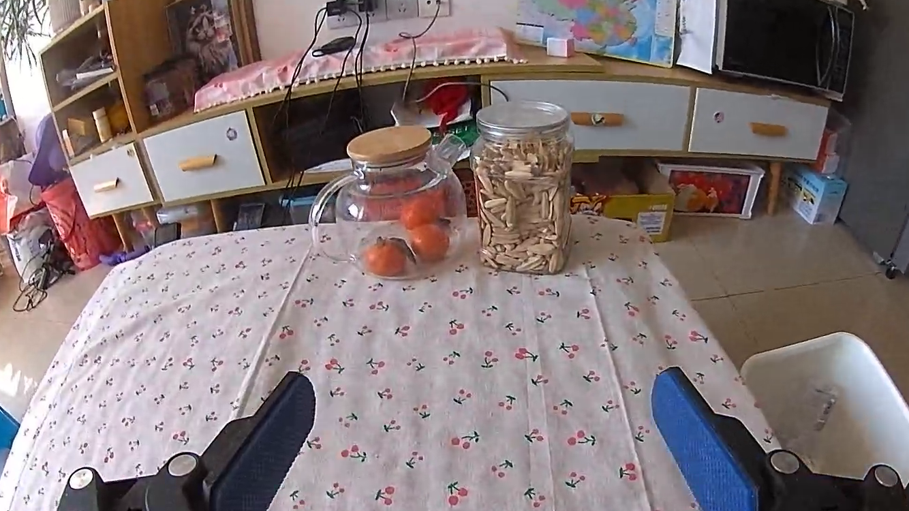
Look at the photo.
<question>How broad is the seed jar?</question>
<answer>about 8.5 cm</answer>
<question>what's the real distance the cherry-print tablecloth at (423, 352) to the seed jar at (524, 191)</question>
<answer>about 16.7 cm</answer>
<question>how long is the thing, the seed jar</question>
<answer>about 16.6 cm</answer>
